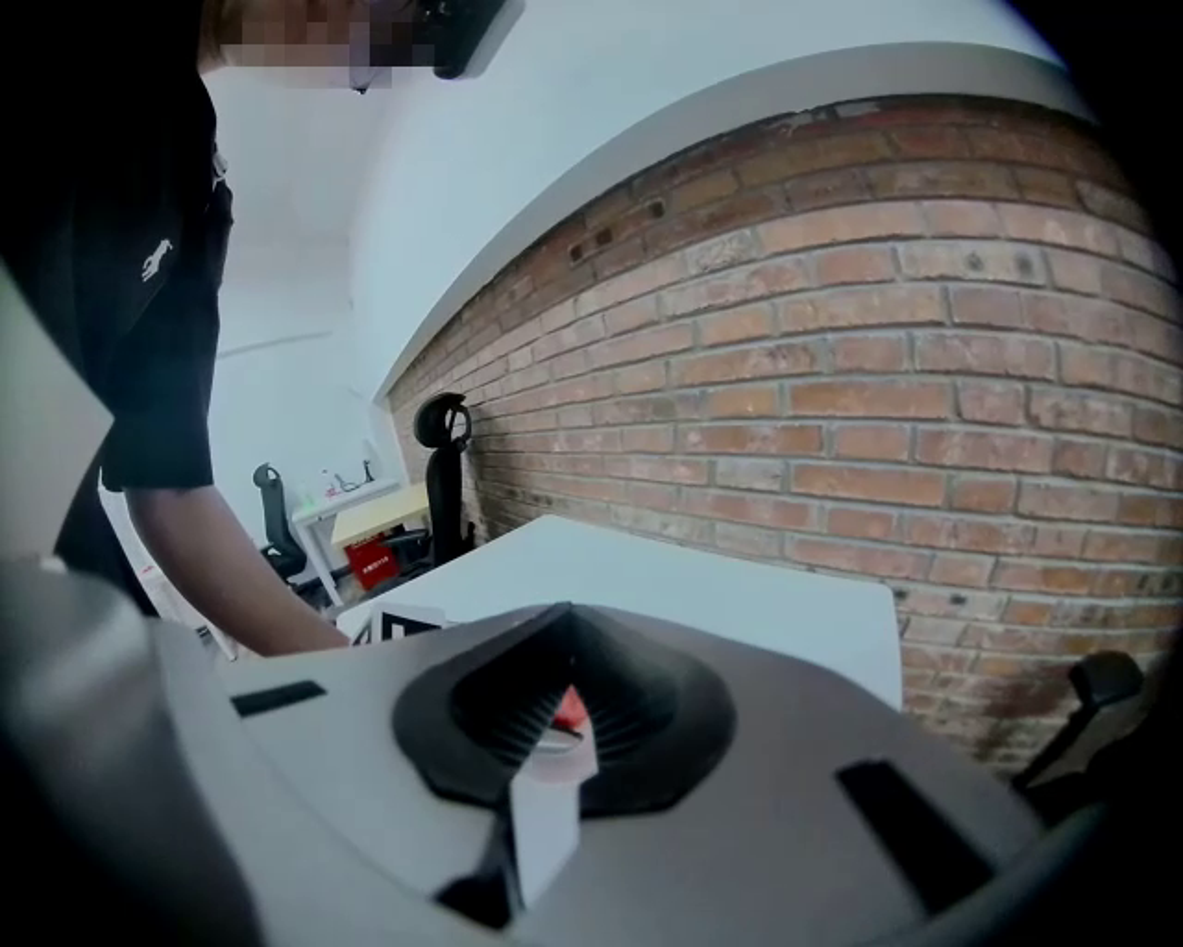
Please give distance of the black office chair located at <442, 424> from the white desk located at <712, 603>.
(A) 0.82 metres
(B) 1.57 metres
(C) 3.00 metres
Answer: A
